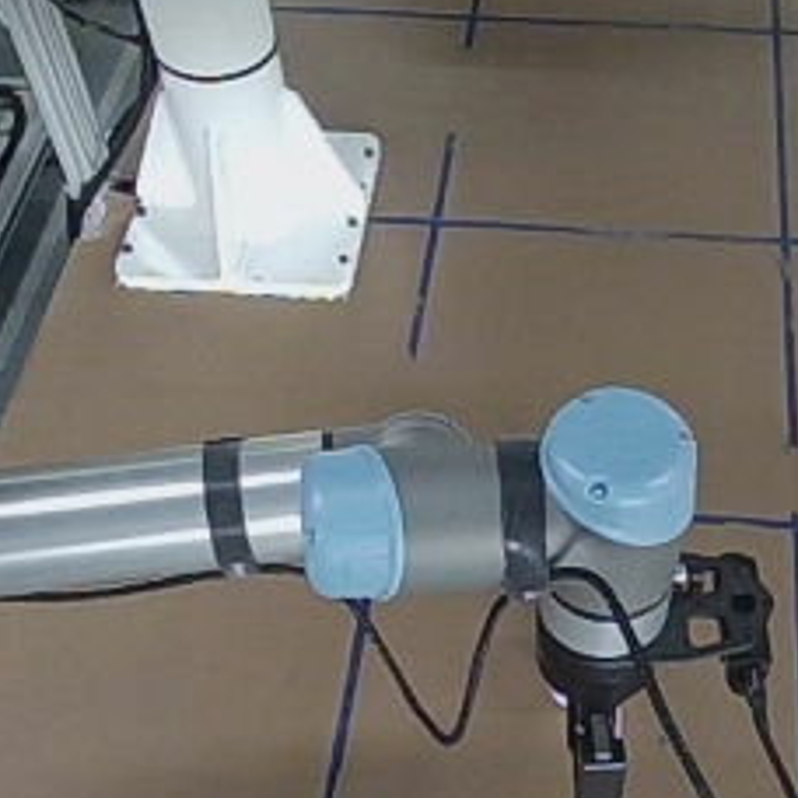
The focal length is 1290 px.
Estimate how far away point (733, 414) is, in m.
1.317
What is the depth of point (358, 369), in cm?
135.2
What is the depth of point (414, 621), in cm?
117.9
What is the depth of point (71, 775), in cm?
109.2
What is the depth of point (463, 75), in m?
1.645
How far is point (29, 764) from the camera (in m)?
1.093
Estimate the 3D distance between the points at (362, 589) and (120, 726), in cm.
57.5
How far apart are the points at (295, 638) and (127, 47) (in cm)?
64.5
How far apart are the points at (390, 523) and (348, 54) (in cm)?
124.0
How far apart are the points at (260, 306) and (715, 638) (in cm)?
84.6
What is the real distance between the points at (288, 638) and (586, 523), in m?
0.616
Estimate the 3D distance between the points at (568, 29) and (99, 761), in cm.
112.9
